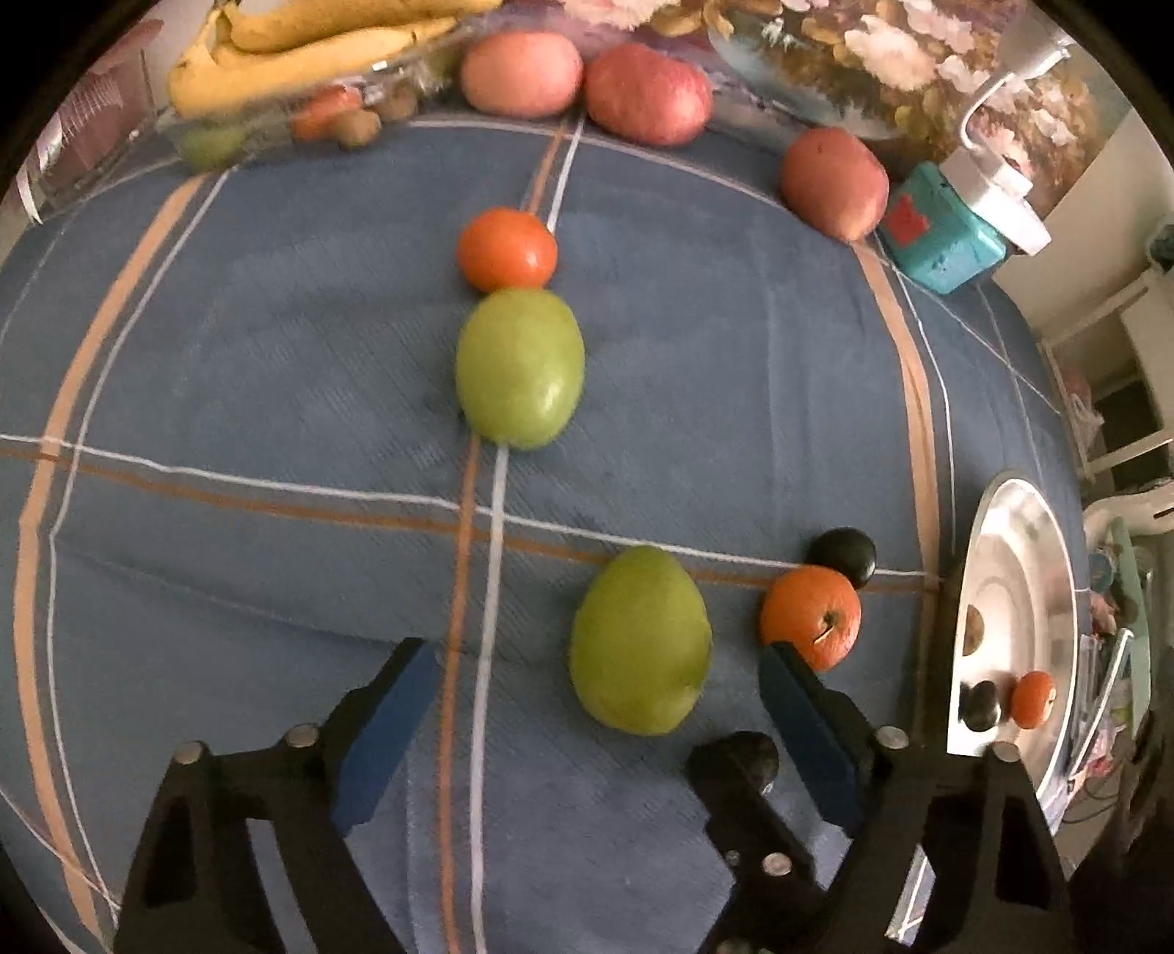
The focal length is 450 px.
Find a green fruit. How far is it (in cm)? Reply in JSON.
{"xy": [642, 641], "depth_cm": 10.9}
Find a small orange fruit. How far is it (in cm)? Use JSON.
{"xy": [813, 604], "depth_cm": 13.0}
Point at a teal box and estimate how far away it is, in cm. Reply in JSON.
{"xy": [935, 240], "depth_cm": 21.2}
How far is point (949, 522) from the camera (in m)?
0.191
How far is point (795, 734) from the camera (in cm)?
8.3
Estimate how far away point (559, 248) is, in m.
0.165
